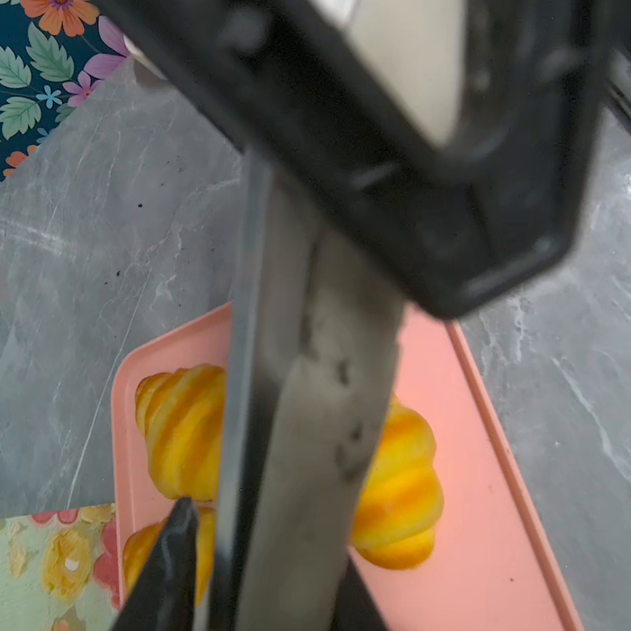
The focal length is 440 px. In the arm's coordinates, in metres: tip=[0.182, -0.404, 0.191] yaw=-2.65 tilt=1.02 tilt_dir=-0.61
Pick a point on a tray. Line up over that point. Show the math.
Tray: pixel (482, 601)
Going straight down, the gripper lands at: (437, 493)
Offset right in the picture ≈ 0.007 m
Offset up in the picture ≈ -0.044 m
Picture right, in the arm's axes = (cos(yaw), sin(yaw)) = (cos(-2.65), sin(-2.65)) = (-0.882, -0.472)
Picture up, in the arm's axes = (-sin(yaw), cos(yaw)) = (0.472, -0.882)
Move = offset right × picture right + offset up × picture up = 0.007 × (-0.882, -0.472) + (-0.044) × (0.472, -0.882) = (-0.027, 0.036) m
New position = tip + move = (0.182, -0.404) + (-0.027, 0.036) = (0.155, -0.368) m
Length of the move = √((-0.027)² + 0.036²) = 0.045 m
Lined up before the move (within 0.02 m)? 0.045 ≥ 0.02, so no
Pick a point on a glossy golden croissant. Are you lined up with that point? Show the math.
Glossy golden croissant: pixel (178, 399)
Going straight down, the gripper lands at: (437, 493)
Offset right in the picture ≈ -0.143 m
Offset up in the picture ≈ 0.049 m
Picture right, in the arm's axes = (cos(yaw), sin(yaw)) = (cos(-2.65), sin(-2.65)) = (-0.882, -0.472)
Picture up, in the arm's axes = (-sin(yaw), cos(yaw)) = (0.472, -0.882)
Move = offset right × picture right + offset up × picture up = -0.143 × (-0.882, -0.472) + 0.049 × (0.472, -0.882) = (0.149, 0.024) m
New position = tip + move = (0.182, -0.404) + (0.149, 0.024) = (0.331, -0.380) m
Length of the move = √(0.149² + 0.024²) = 0.151 m
Lined up (within 0.02 m)? 0.151 ≥ 0.02, so no
